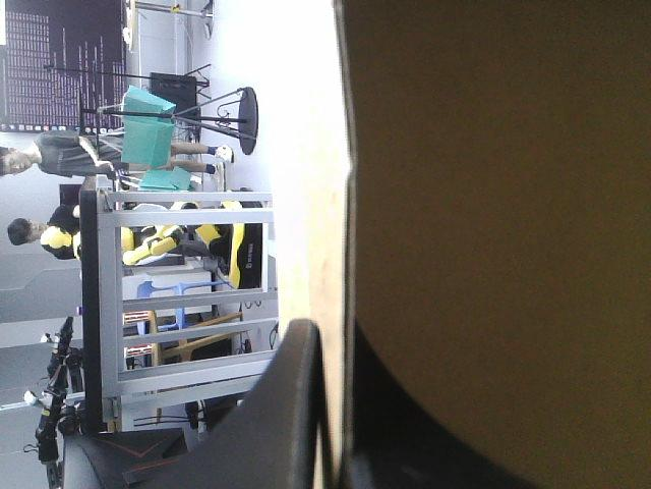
[INFO] point [227, 384] vs point [14, 195] farther: point [14, 195]
[INFO] farther from camera (point [187, 156] vs point [113, 449]): point [187, 156]
[INFO] point [121, 48] / point [113, 449] distance: 3.96 meters
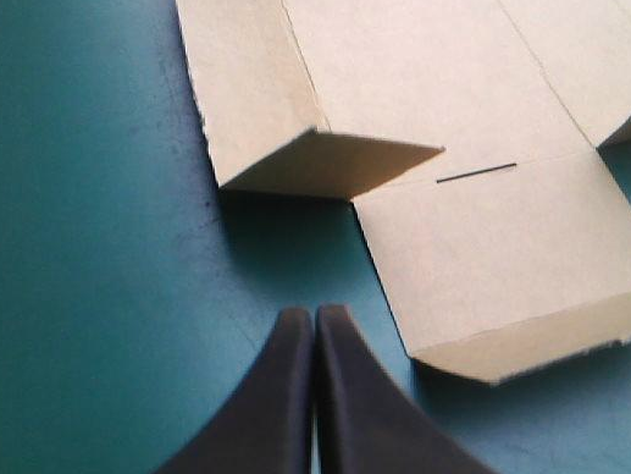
[INFO] point [372, 415] vs point [491, 254] farther: point [491, 254]
[INFO] farther from camera (point [276, 455] vs point [433, 238]): point [433, 238]
[INFO] point [204, 205] / point [372, 415] distance: 0.31 meters
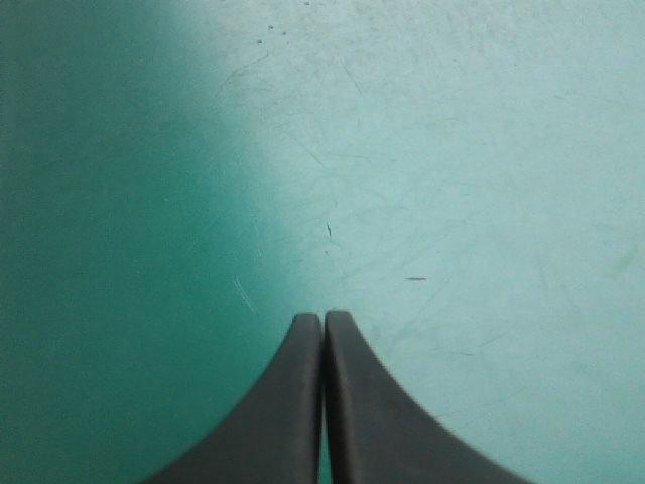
[INFO] point [547, 251] vs point [112, 113] farther: point [112, 113]
[INFO] farther from camera (point [631, 179] vs point [297, 33]): point [297, 33]
[INFO] point [547, 251] / point [112, 113] distance: 0.25 meters
